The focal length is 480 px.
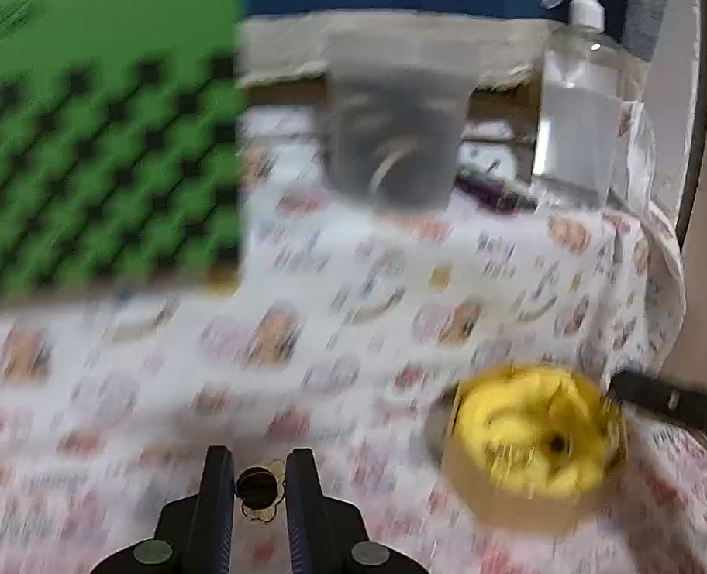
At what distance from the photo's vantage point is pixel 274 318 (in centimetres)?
24.8

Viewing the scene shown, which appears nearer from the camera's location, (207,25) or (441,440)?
(207,25)

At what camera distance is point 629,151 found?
34.4 centimetres

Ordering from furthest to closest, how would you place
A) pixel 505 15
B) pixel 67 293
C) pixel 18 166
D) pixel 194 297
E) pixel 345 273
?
pixel 505 15 > pixel 345 273 > pixel 194 297 > pixel 67 293 > pixel 18 166

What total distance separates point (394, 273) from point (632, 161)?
253mm

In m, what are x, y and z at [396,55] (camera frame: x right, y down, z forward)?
(0.028, -0.123, 0.233)

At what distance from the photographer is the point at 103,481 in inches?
9.40

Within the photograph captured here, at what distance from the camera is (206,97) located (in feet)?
0.533

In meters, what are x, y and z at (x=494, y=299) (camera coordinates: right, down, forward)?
(0.095, 0.007, 0.308)

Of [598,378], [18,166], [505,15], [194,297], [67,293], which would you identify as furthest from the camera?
[598,378]

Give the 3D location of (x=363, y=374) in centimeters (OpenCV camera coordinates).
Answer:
(0.7, 5.4, 29.6)

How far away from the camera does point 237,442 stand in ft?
0.920

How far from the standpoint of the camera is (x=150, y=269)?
18.6 centimetres

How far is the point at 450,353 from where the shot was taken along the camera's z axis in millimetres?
324

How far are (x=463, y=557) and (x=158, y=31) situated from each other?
0.941ft

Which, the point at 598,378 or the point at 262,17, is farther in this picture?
the point at 598,378

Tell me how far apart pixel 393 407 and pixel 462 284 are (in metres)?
0.098

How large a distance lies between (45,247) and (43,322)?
0.174 feet

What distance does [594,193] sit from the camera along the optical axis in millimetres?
369

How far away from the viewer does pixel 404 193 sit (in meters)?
0.276

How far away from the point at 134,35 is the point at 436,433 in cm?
29.6

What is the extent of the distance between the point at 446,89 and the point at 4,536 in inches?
14.05

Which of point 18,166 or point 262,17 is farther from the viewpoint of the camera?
point 262,17
